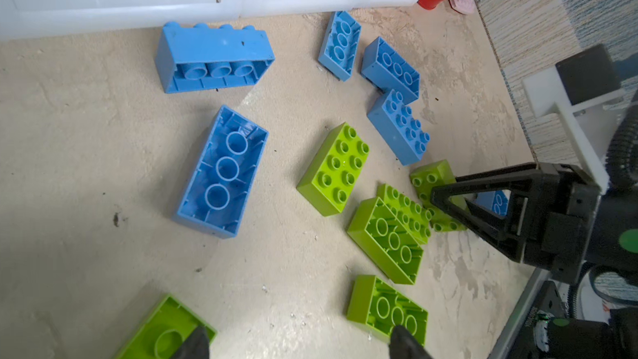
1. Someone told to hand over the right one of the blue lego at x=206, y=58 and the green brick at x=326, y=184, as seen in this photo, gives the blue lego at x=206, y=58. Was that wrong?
yes
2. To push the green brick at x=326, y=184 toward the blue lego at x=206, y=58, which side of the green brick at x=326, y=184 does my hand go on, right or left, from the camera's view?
right
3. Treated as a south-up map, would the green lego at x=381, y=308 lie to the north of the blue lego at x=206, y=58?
yes
